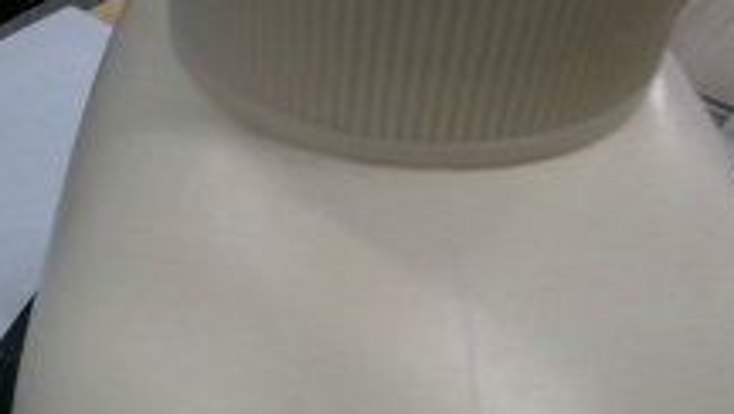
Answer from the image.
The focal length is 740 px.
is the camera less than 20 cm away from the spot at (66,49)
Options: Yes | No
No

From this vantage point, how far off is the spot at (59,66)?
Options: 88 cm | 148 cm | 247 cm | 53 cm
53 cm

The spot at (73,28): more than 40 cm from the lens or not?
Options: Yes | No
Yes

Where along the depth axis is the spot at (49,164), counting from the camera?
Options: 97 cm | 45 cm | 21 cm
45 cm

Identify whichever of the spot at (28,283) and the spot at (22,171) lies farther from the camera.
Options: the spot at (28,283) | the spot at (22,171)
the spot at (22,171)

Tell me the distance between the camera and the spot at (11,279).
Options: 78 cm | 157 cm | 39 cm | 316 cm
39 cm

Calculate the distance from the spot at (73,28) to the spot at (22,171).
Options: 16 cm | 11 cm | 7 cm
16 cm

